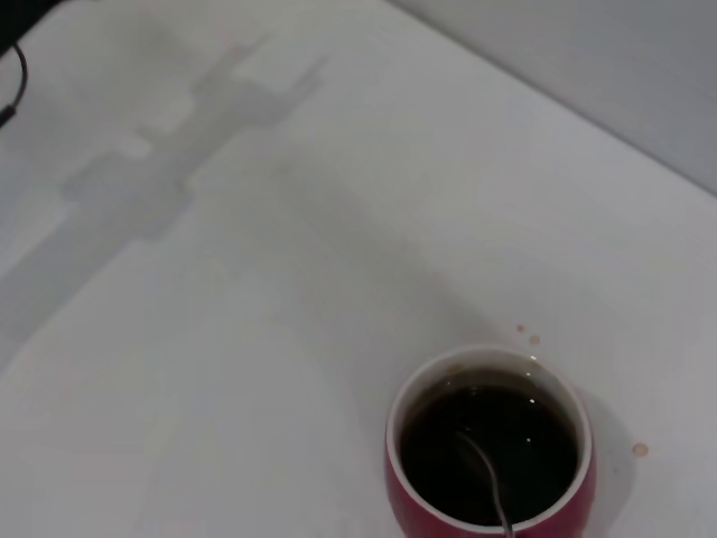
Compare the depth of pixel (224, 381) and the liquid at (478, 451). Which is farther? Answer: pixel (224, 381)
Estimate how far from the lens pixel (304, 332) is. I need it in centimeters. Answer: 40.3
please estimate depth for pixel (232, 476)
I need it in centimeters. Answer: 35.9
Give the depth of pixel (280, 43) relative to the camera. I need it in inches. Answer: 22.1
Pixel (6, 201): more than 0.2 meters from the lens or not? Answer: Yes.
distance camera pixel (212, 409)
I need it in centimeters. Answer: 38.3
